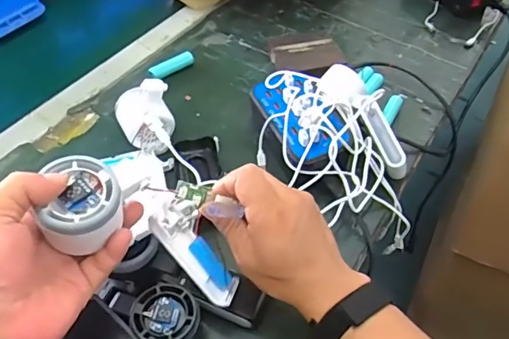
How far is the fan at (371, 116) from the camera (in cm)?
59.5
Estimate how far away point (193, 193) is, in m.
0.399
